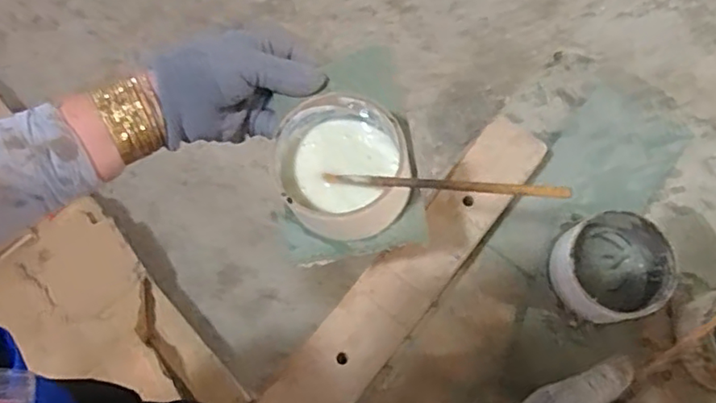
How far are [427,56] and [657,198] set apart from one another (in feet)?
3.363

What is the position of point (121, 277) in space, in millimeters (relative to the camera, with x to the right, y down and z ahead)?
(-471, 152, 1184)

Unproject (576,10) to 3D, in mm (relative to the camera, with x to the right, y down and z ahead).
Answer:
(564, -491, 1534)

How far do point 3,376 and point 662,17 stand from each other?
5.469 feet

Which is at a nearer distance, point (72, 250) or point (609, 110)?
point (609, 110)

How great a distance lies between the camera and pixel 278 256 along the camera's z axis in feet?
4.305

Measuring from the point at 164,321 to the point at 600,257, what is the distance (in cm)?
92.7

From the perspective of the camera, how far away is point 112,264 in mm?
1192

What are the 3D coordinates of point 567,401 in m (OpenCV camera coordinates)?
(0.137, 0.131, 0.390)

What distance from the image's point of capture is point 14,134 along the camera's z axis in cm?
37.4

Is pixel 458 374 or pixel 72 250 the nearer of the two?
pixel 458 374

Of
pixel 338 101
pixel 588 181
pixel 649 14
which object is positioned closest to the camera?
pixel 338 101

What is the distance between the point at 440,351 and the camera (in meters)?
0.485

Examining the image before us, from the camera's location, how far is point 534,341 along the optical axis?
481 millimetres

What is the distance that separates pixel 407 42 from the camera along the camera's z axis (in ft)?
4.944

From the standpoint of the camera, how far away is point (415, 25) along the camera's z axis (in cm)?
152.5

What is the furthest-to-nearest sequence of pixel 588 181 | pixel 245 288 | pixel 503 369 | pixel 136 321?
pixel 245 288
pixel 136 321
pixel 588 181
pixel 503 369

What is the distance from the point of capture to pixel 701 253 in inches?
19.73

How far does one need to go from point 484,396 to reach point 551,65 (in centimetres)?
30.9

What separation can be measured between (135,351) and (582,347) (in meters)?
0.920

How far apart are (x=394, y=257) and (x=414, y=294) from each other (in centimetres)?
3.3

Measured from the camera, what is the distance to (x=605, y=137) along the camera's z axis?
1.771 feet

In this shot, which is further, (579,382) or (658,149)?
(658,149)
